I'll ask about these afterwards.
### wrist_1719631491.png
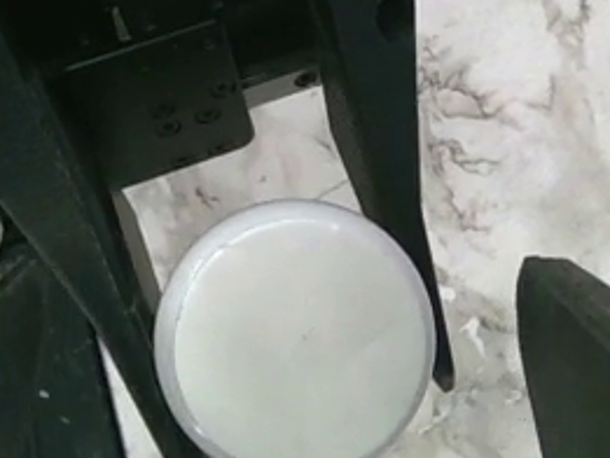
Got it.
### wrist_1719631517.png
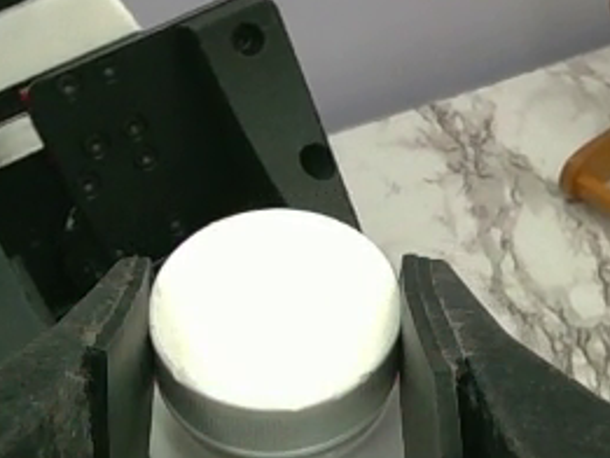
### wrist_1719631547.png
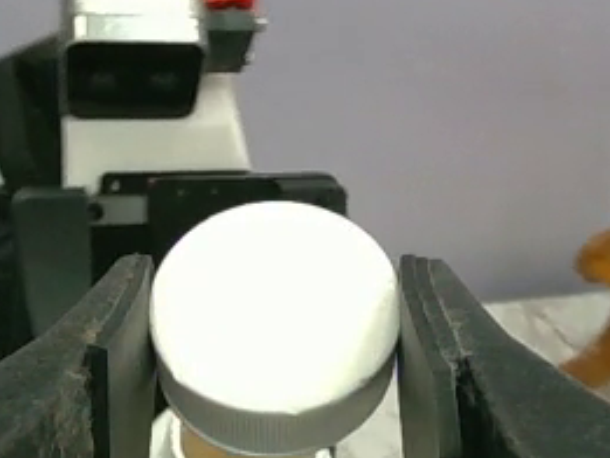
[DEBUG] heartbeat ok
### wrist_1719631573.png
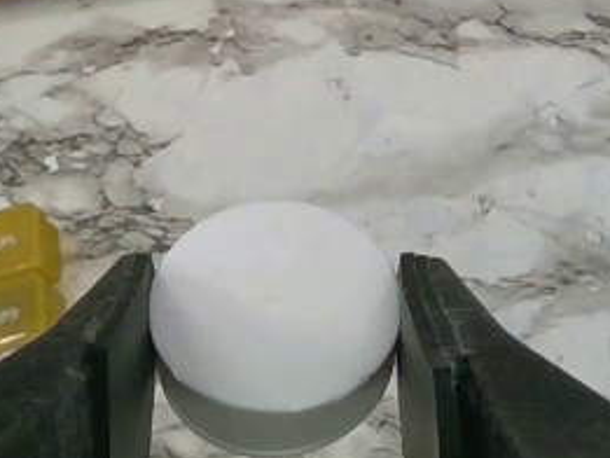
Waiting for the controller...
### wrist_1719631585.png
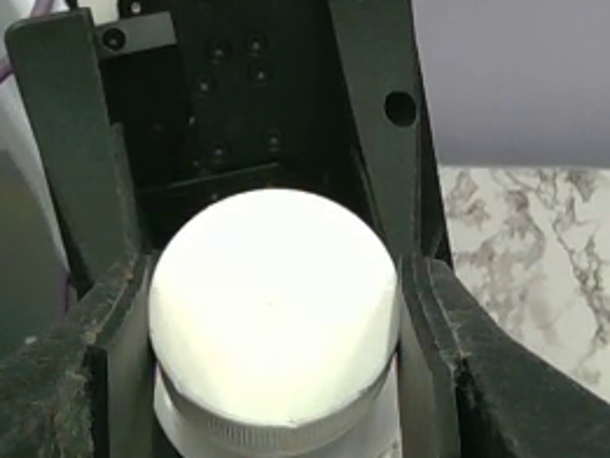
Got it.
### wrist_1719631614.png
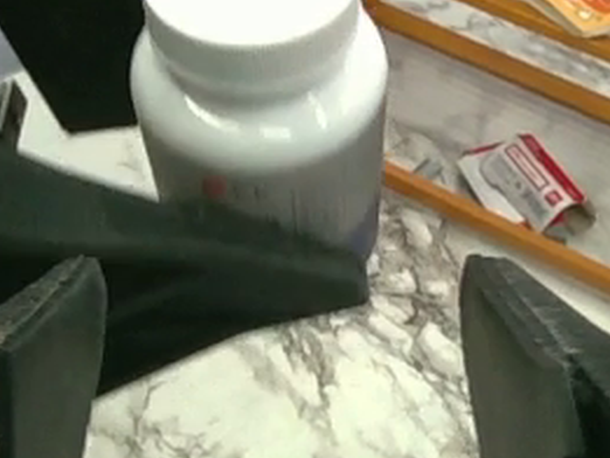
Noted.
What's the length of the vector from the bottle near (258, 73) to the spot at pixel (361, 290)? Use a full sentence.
Measured point to point, the bottle near (258, 73) and the spot at pixel (361, 290) are 58 mm apart.
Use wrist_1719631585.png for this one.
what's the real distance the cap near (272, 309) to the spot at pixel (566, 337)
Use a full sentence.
The estimated distance from the spot at pixel (566, 337) to the cap near (272, 309) is 502 mm.
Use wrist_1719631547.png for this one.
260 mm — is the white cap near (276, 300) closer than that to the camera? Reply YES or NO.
YES.
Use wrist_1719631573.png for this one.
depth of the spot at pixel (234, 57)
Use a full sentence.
Along the camera's viewing axis, the spot at pixel (234, 57) is 396 mm out.
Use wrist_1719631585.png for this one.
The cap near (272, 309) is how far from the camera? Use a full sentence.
The camera is separated from the cap near (272, 309) by 138 mm.
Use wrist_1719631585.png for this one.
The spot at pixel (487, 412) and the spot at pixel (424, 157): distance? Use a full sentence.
As the crow flies, the spot at pixel (487, 412) to the spot at pixel (424, 157) is 144 mm.
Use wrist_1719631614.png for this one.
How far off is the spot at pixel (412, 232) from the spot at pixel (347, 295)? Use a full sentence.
The straight-line distance between the spot at pixel (347, 295) and the spot at pixel (412, 232) is 448 mm.
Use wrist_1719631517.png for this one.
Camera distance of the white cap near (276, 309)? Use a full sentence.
Along the camera's viewing axis, the white cap near (276, 309) is 139 mm out.
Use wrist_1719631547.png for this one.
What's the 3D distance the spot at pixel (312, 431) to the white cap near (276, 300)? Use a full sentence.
The spot at pixel (312, 431) and the white cap near (276, 300) are 20 mm apart.
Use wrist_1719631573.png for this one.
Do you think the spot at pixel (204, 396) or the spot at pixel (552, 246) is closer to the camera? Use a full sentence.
Between the spot at pixel (204, 396) and the spot at pixel (552, 246), the lens is nearest to the spot at pixel (204, 396).
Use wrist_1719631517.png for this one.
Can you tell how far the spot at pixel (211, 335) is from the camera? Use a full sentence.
The spot at pixel (211, 335) has a depth from the camera of 136 mm.
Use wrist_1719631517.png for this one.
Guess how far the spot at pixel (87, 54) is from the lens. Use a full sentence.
As far as I can tell, the spot at pixel (87, 54) is 218 mm from the camera.
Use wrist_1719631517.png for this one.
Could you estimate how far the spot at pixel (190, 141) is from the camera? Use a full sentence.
From the lens, the spot at pixel (190, 141) is about 222 mm away.
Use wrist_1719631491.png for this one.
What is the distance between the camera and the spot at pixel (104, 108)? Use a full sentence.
Measured from the camera, the spot at pixel (104, 108) is 204 mm away.
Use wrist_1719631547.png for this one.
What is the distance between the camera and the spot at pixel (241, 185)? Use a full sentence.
The z-distance from the camera to the spot at pixel (241, 185) is 290 mm.
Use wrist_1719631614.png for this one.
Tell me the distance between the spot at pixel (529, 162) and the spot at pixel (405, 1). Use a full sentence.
The spot at pixel (529, 162) and the spot at pixel (405, 1) are 263 mm apart.
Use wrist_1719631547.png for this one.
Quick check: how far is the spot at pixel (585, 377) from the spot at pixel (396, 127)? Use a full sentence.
The spot at pixel (396, 127) lies at a distance from the spot at pixel (585, 377) of about 276 mm.
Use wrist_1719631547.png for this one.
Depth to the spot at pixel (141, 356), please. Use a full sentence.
In camera coordinates, the spot at pixel (141, 356) has a depth of 121 mm.
